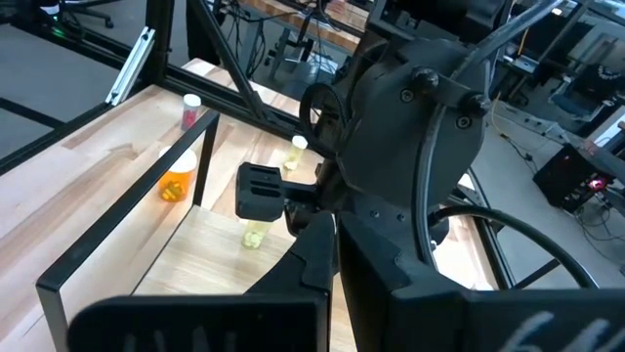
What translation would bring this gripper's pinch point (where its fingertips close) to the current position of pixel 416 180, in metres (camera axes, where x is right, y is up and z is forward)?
(0.038, 0.015, 0.035)

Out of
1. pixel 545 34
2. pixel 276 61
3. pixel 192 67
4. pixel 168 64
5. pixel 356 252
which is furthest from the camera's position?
pixel 545 34

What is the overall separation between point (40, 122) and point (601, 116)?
16.874ft

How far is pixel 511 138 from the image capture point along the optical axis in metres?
3.76

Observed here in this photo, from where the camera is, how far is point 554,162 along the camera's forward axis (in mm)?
2969

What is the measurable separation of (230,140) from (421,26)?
0.46 meters

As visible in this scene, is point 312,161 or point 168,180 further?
point 312,161

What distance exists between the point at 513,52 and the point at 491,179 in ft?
5.76

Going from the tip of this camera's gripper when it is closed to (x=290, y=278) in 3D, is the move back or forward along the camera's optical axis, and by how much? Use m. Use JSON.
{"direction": "back", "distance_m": 0.046}

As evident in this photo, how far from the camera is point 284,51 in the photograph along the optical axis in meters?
2.70

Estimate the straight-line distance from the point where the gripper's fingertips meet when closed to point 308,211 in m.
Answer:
0.14

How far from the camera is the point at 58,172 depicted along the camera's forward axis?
1.320ft

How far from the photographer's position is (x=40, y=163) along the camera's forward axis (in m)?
0.40

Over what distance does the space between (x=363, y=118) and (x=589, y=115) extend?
16.250 ft

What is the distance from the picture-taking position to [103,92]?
5.975 feet

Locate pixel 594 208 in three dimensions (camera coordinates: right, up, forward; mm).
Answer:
(2672, -331, 2967)

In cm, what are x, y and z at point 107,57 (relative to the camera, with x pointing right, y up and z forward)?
(-39.2, 22.5, 61.3)

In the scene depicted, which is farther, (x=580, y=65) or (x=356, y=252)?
(x=580, y=65)

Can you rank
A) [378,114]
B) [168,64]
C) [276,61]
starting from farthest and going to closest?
[276,61] > [168,64] > [378,114]

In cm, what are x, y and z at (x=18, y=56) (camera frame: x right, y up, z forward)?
(-165.1, 66.2, 179.1)

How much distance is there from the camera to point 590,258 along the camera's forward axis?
2.39 m

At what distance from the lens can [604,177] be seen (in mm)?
2648

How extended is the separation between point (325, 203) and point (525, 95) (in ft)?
15.28

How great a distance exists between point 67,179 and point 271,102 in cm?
43.9

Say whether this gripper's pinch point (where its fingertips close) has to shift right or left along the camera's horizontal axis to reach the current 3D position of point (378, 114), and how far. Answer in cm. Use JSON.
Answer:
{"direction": "right", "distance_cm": 2.0}

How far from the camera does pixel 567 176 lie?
2.81 m

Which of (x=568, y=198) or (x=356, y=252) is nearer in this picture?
(x=356, y=252)
